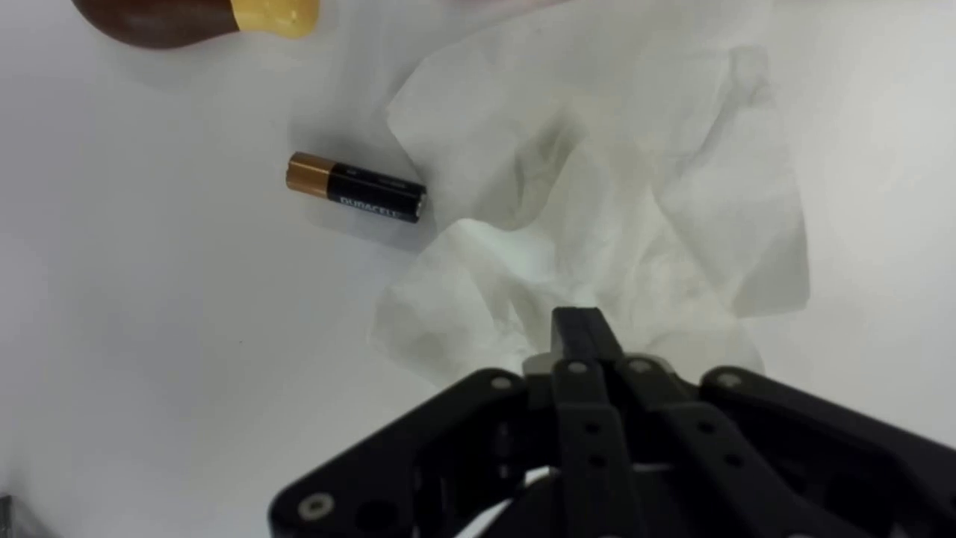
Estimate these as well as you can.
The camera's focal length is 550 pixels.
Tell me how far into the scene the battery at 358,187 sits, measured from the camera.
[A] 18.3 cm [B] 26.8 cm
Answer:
[A]
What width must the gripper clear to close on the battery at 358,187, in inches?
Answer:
0.5 in
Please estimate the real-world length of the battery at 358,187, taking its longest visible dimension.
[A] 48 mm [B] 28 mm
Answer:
[A]
